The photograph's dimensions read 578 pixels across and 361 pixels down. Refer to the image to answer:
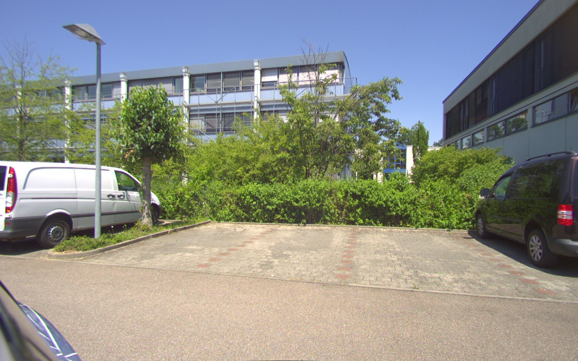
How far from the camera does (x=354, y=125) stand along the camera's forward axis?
12.5 m

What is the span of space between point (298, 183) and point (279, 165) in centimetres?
150

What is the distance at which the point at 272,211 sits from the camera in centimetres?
1013

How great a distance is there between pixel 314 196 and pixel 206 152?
5819 millimetres

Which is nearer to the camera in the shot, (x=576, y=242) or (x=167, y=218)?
(x=576, y=242)

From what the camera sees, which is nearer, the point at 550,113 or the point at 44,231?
the point at 44,231

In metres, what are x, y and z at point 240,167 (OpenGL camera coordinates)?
(-1.65, 0.46, -11.41)

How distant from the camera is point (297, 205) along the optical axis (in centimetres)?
947

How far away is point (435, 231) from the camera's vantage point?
8359 millimetres

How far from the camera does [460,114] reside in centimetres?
2637

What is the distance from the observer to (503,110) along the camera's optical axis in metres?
17.2

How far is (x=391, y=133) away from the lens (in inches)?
492

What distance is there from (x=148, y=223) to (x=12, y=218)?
272 cm

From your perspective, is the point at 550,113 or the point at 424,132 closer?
the point at 550,113

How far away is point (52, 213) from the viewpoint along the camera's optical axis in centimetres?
657

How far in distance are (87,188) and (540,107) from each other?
61.6 ft

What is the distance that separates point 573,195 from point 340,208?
612 cm

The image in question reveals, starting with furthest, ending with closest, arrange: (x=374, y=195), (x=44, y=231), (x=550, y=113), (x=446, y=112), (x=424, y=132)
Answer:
(x=424, y=132), (x=446, y=112), (x=550, y=113), (x=374, y=195), (x=44, y=231)

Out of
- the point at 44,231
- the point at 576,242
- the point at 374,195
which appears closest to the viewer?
the point at 576,242

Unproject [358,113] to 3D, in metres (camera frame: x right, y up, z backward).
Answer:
(3.12, 2.69, -12.65)

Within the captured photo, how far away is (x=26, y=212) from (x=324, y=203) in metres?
7.33

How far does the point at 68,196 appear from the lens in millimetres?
6981

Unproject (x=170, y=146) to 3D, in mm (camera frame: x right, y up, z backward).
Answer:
(-3237, 909, -8519)
